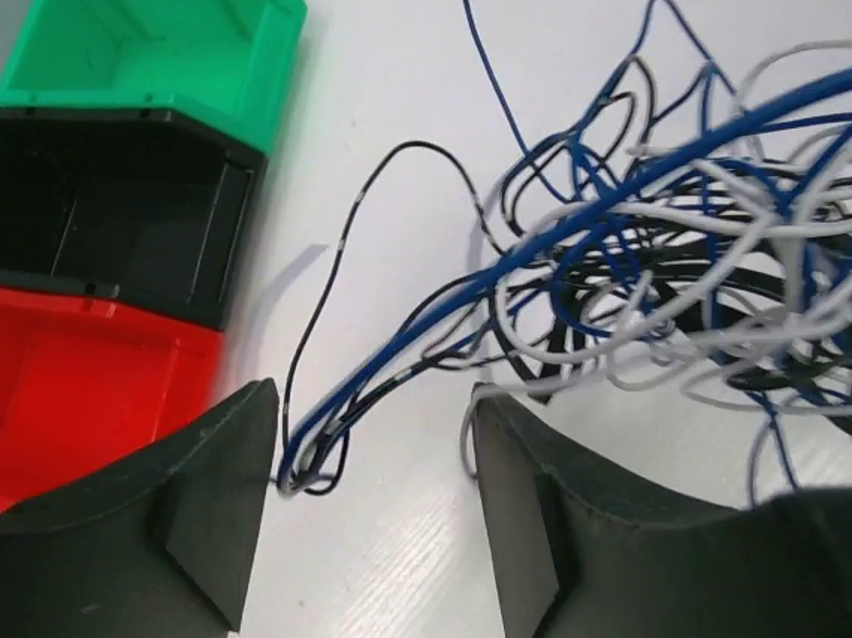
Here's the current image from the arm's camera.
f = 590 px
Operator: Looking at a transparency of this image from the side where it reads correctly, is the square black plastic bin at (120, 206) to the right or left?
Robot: left
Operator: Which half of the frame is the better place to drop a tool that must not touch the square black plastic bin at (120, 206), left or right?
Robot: right
